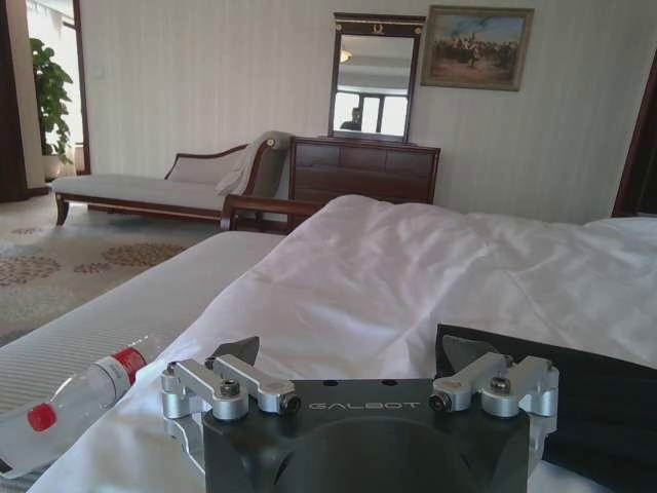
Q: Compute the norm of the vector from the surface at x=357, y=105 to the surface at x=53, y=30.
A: ~365.6 cm
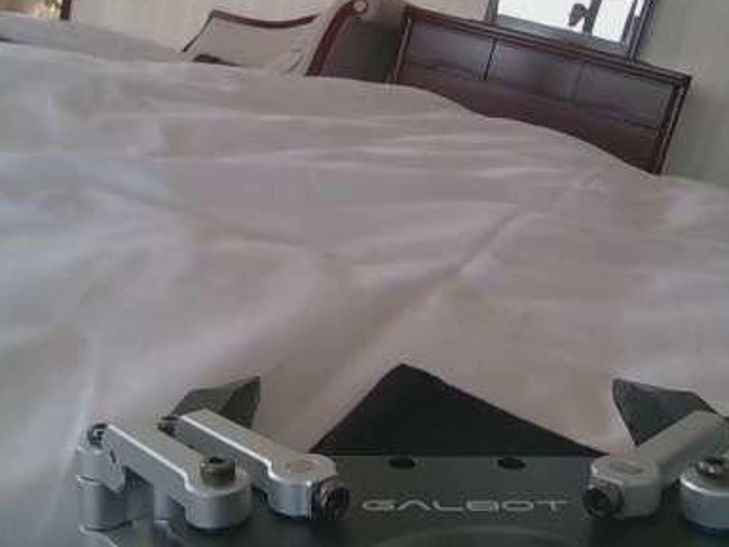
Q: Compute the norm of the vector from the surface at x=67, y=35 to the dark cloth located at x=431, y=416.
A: ~362.5 cm
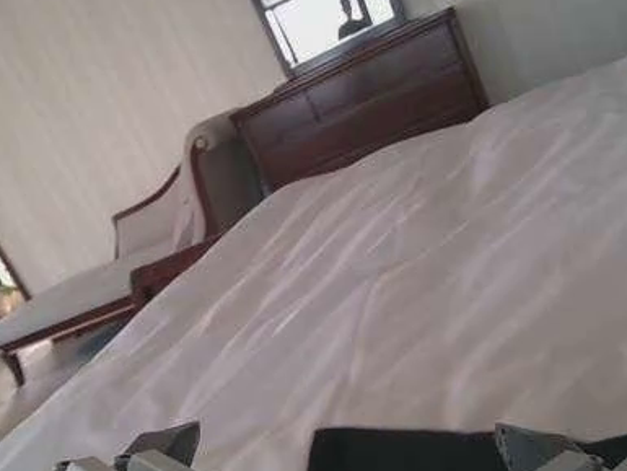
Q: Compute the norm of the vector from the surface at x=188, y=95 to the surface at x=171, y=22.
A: ~39.3 cm
